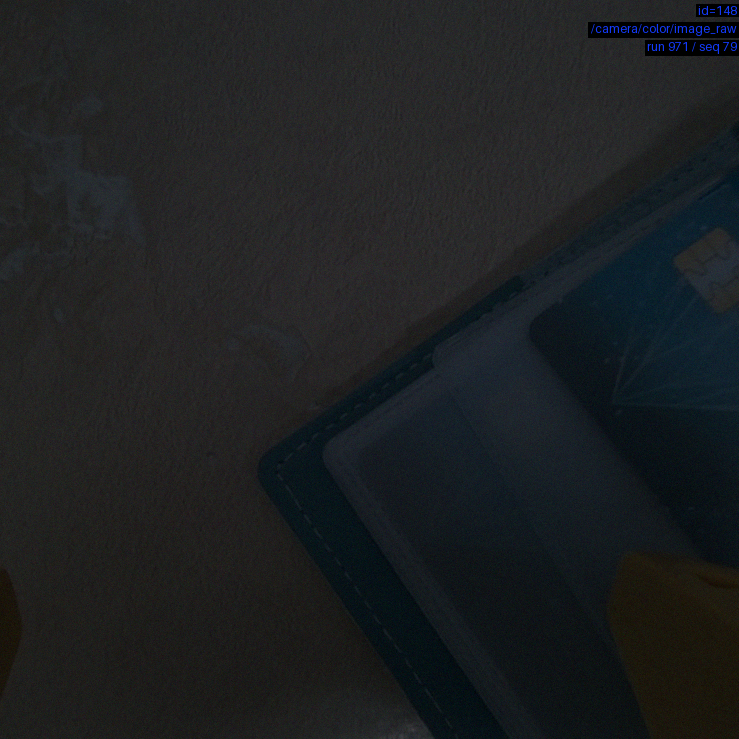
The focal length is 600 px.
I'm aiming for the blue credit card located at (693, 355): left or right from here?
right
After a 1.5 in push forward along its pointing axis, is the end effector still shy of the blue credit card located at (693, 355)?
no
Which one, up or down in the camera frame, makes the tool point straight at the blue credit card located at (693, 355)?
up
